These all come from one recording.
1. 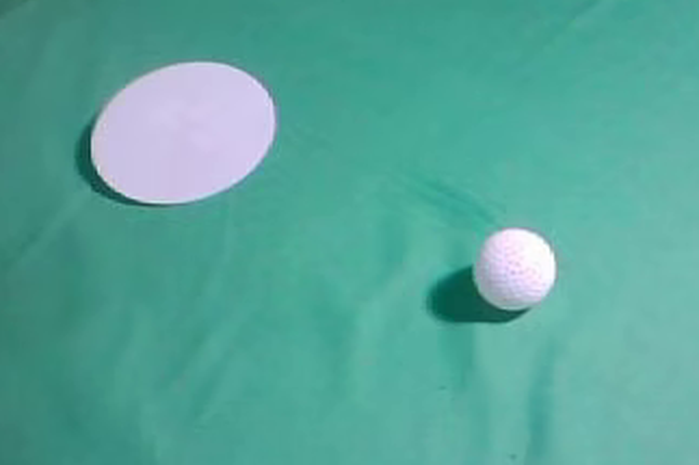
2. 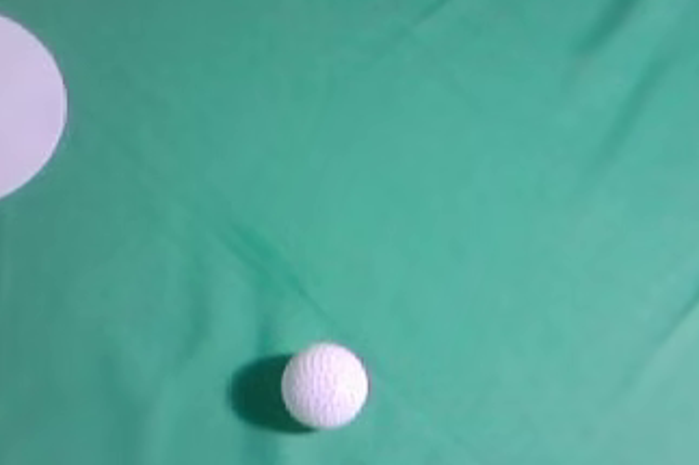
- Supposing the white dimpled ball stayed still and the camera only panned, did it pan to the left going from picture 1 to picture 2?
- no
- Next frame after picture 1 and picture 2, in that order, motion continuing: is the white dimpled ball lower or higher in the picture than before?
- lower
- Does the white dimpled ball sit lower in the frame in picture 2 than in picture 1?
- yes
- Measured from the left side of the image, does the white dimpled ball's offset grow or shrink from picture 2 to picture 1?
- grow
